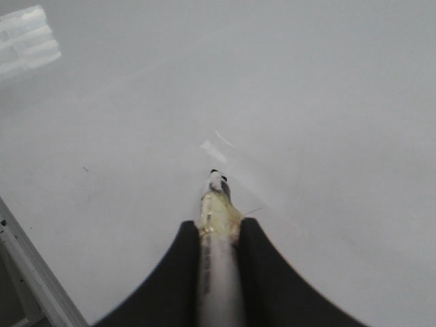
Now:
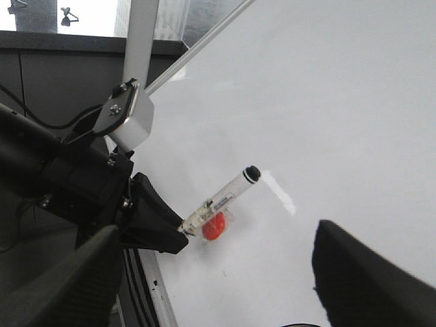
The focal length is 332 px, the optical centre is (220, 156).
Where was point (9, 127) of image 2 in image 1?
moved
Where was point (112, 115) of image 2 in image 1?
moved
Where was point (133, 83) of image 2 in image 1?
moved
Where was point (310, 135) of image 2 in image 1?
out of view
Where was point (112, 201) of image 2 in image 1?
moved
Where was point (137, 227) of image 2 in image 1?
moved
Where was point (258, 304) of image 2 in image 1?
[131, 180]
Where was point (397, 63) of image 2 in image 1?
out of view
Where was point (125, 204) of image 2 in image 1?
moved
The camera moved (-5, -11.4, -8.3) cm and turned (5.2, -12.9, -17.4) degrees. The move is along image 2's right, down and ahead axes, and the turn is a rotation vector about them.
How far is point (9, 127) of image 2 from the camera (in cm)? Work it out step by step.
Match in image 1: it moved, so can't triangulate
Estimated depth: about 23.2 cm
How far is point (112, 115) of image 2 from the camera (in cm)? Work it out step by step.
Match in image 1: it moved, so can't triangulate
Estimated depth: about 23.0 cm
